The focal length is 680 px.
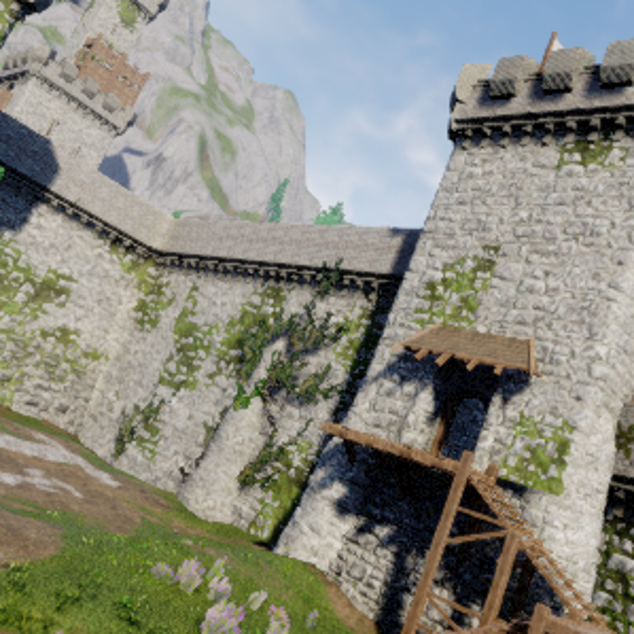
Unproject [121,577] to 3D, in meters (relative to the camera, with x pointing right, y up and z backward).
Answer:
(-4.57, -6.34, -17.26)

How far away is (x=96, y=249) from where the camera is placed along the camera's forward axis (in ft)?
153

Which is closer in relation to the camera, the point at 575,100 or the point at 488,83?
the point at 575,100

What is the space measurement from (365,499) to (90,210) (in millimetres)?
28663

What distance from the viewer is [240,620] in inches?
672

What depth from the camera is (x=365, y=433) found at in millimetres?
24134

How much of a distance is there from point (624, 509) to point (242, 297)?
83.7ft

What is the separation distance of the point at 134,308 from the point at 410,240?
22.8 m

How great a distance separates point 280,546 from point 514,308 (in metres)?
12.6

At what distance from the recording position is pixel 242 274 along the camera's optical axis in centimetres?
4167

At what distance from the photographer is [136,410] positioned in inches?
1688

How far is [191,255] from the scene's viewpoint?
45.5m

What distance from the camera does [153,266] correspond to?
160 ft

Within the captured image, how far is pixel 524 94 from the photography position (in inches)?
1083

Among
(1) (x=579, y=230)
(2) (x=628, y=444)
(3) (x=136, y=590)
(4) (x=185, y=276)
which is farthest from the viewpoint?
(4) (x=185, y=276)

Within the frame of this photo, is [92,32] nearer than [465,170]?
No

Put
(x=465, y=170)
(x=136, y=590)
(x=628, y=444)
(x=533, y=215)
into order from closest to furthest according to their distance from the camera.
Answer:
1. (x=136, y=590)
2. (x=628, y=444)
3. (x=533, y=215)
4. (x=465, y=170)

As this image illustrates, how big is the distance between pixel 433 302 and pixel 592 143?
863 cm

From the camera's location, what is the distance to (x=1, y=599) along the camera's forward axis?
14.3 meters

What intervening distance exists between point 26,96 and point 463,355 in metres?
67.9

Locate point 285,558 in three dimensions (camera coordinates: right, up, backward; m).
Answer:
(-0.95, -8.38, -23.75)

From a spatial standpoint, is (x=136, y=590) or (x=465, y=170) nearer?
(x=136, y=590)

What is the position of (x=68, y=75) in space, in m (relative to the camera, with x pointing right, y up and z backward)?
(-25.63, 25.74, -78.41)
